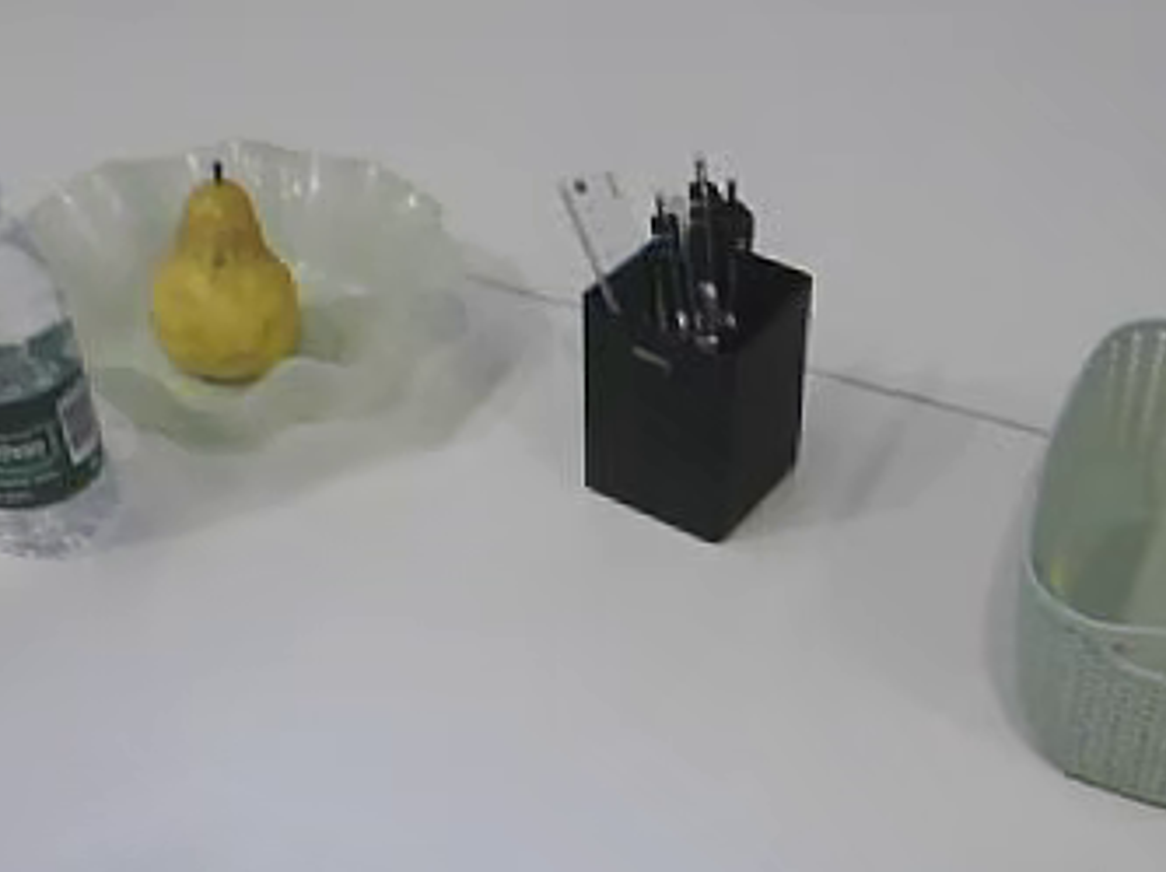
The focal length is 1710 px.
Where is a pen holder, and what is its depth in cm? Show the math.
Pixel: (695, 428)
Endpoints: (586, 392), (800, 399)
Span in the image = √((800 - 586)² + (399 - 392)²) = 214 px
Actual span ≈ 9.4 cm
Distance = focal length · actual span / span in the image = 1710 · 9.4 / 214 = 75.1 cm
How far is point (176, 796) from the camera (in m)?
0.64
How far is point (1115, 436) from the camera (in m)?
0.75
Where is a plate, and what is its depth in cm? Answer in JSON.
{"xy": [365, 243], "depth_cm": 89.0}
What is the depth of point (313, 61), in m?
1.09
